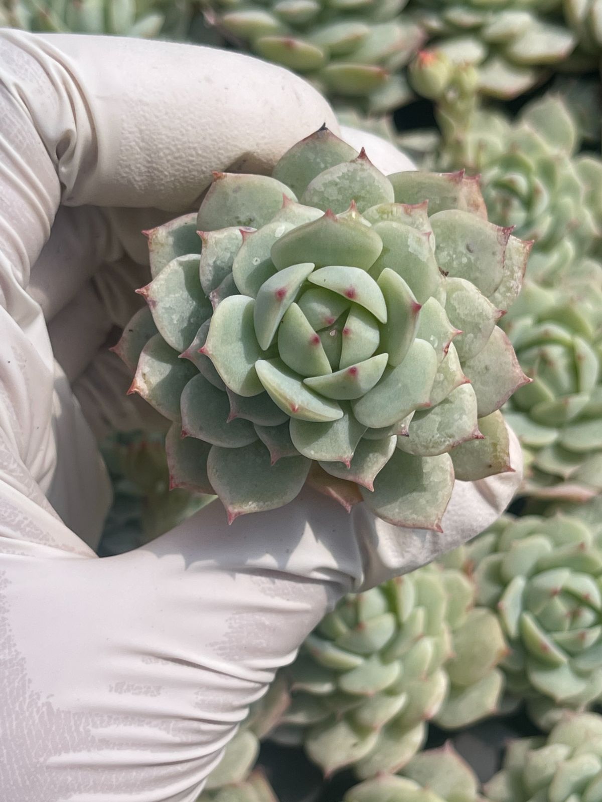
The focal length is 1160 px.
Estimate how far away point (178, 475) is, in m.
0.184
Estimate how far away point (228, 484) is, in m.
0.177
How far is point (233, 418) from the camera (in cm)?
17.3
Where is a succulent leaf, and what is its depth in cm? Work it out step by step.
Location: (254, 479)
Endpoints: (207, 475), (304, 481)
Size in pixels = √((304 - 207)² + (481 - 475)²) = 97 px
True size ≈ 1.5 cm
Depth = focal length × true size / size in pixels = 1160 × 1.5 / 97 = 17.9 cm
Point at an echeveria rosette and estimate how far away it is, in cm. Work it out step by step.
Location: (329, 338)
Endpoints: (120, 344), (499, 331)
Size in pixels = √((499 - 120)² + (344 - 331)²) = 379 px
True size ≈ 5.7 cm
Depth = focal length × true size / size in pixels = 1160 × 5.7 / 379 = 17.4 cm
